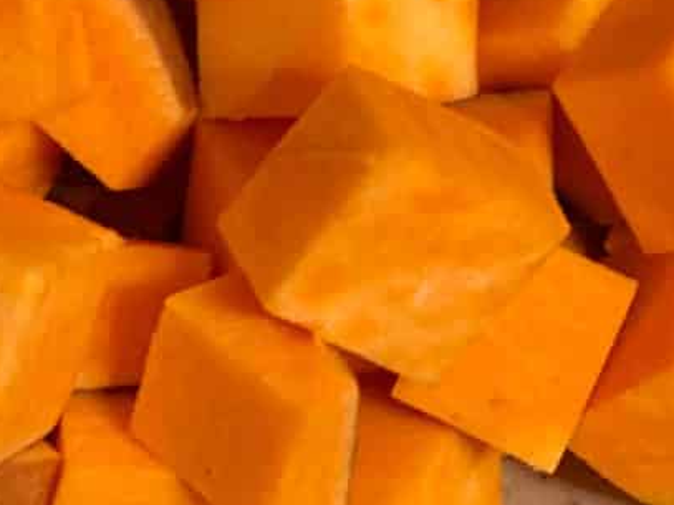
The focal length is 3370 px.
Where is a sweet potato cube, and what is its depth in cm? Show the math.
Location: (391, 226)
Endpoints: (227, 212), (560, 239)
Size in the image = sqrt((560 - 227)^2 + (239 - 212)^2) = 334 px
Actual size: about 2.8 cm
Distance from the camera = focal length * actual size / size in the image = 3370 * 2.8 / 334 = 28.3 cm
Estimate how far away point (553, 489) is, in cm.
31.4
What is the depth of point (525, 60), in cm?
30.0
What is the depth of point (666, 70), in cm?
27.8
